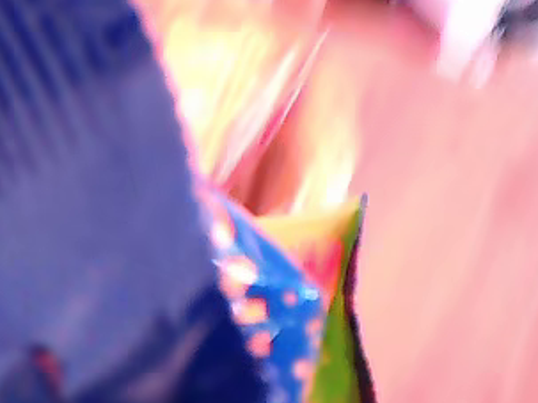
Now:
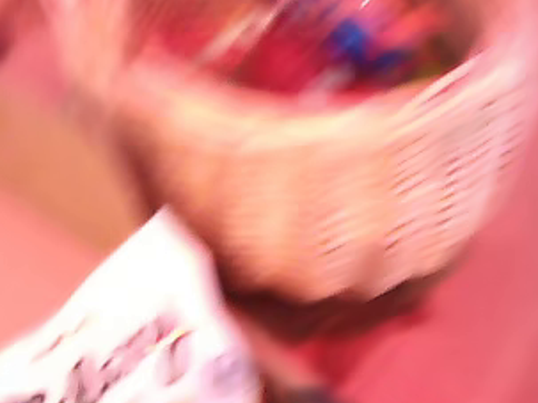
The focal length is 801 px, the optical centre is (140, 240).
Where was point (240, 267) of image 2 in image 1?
out of view
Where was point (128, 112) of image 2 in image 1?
out of view
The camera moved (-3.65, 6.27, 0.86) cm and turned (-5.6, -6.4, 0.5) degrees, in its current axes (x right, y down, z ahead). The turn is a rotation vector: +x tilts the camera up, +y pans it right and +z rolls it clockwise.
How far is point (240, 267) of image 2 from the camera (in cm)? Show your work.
Same point in image 1: out of view, so can't triangulate
Depth by eye ~ 34.1 cm
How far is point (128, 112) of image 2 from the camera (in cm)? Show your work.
Same point in image 1: out of view, so can't triangulate
Depth by eye ~ 30.5 cm
